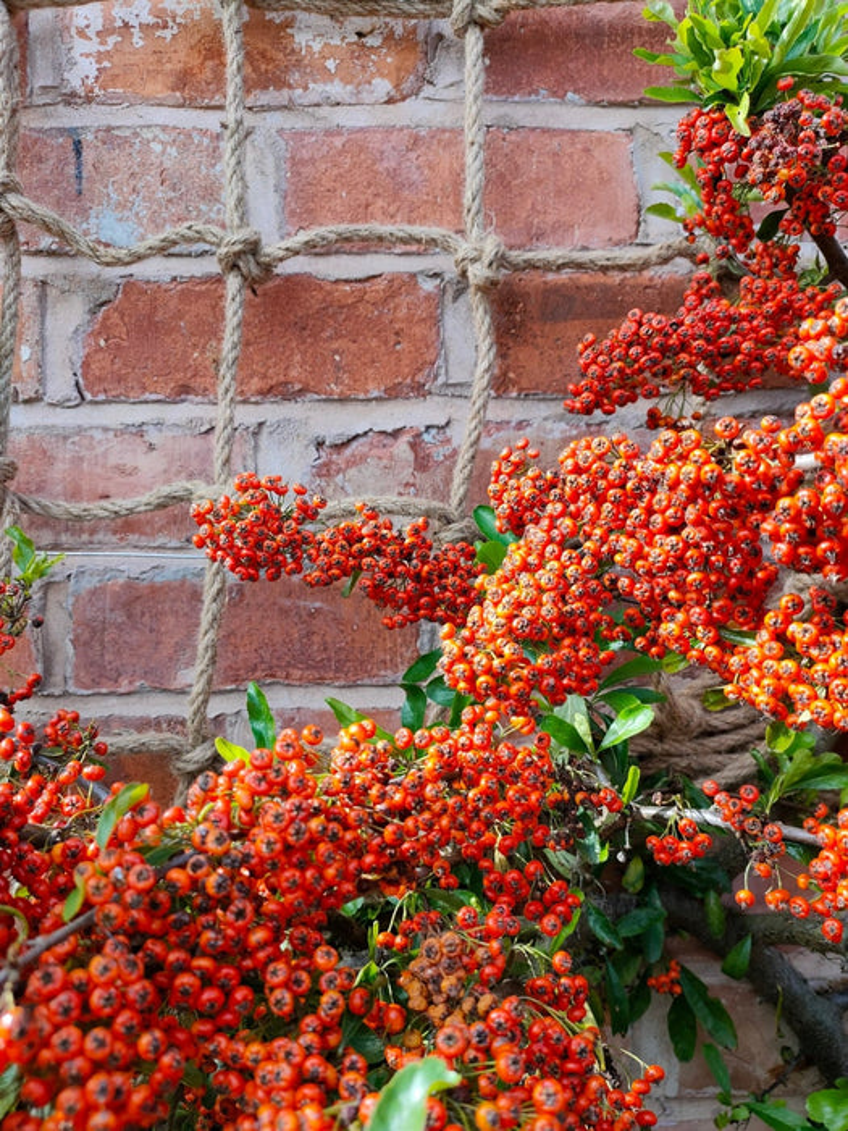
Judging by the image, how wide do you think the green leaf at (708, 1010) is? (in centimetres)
1.5 centimetres
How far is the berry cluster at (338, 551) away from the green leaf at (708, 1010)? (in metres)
0.339 metres
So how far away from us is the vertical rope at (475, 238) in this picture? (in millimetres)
831 millimetres
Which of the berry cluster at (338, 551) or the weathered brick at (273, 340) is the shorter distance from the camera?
The berry cluster
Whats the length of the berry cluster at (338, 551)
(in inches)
6.1 inches
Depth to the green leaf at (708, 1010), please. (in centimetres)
80.9 centimetres
